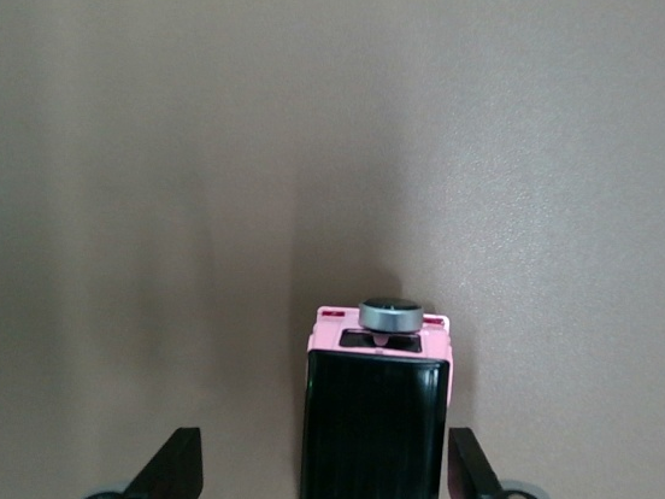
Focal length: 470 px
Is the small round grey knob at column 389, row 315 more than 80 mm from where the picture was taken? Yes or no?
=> yes
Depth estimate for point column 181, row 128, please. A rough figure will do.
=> Depth: 187 mm.
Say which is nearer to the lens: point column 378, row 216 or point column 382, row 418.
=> Point column 382, row 418, by the look of it.
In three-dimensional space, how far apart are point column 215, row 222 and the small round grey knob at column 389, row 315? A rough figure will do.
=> I get 81 mm.
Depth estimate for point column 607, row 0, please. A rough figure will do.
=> 161 mm, roughly.
